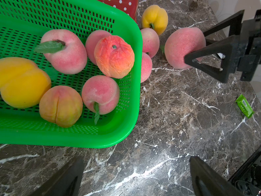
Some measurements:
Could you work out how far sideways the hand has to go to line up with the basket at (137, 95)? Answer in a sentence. The side-to-side move that centers the gripper on the basket at (137, 95) is 0.003 m right.
